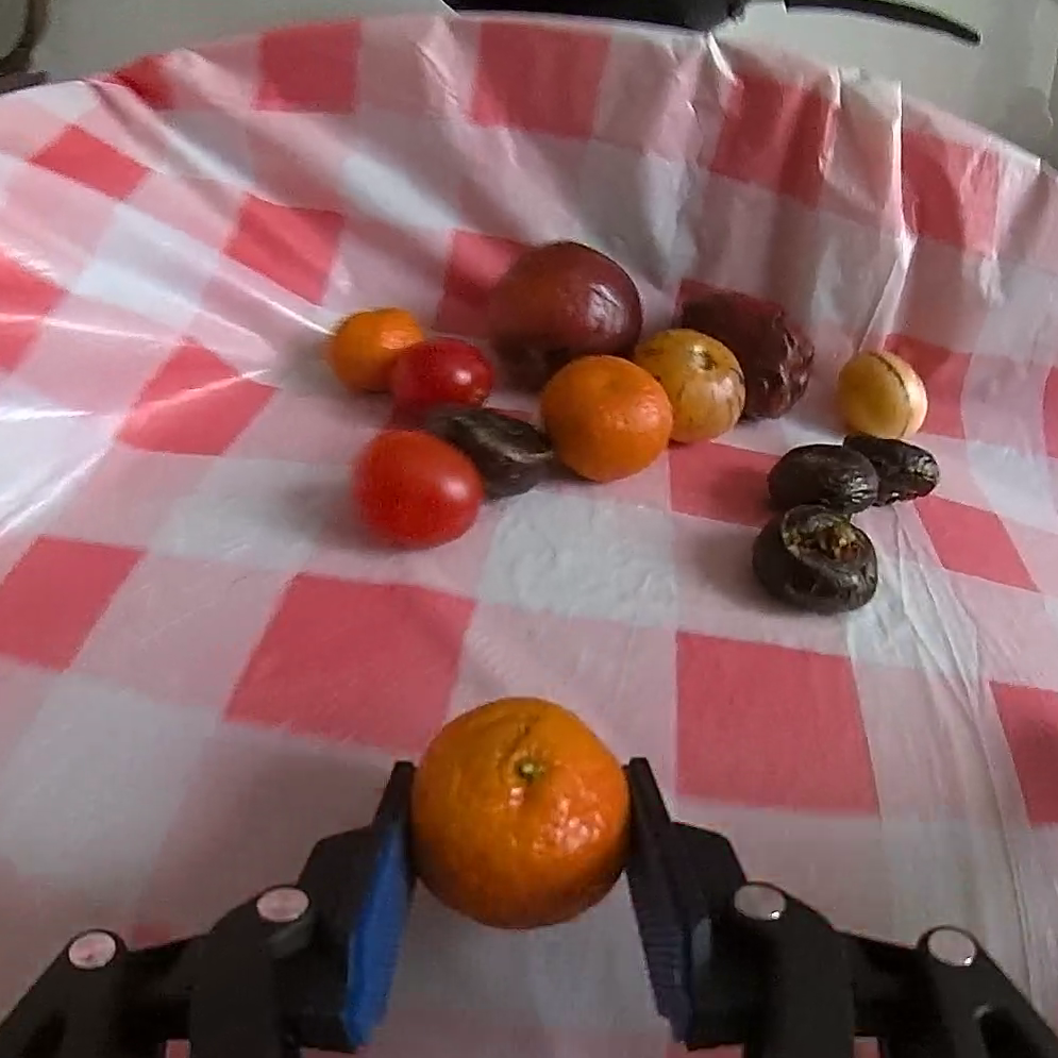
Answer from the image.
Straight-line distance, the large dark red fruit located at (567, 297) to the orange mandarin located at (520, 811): 0.213m.
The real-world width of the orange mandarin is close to 0.035m.
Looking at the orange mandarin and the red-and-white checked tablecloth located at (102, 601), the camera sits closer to the orange mandarin.
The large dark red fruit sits 0.238m from the camera.
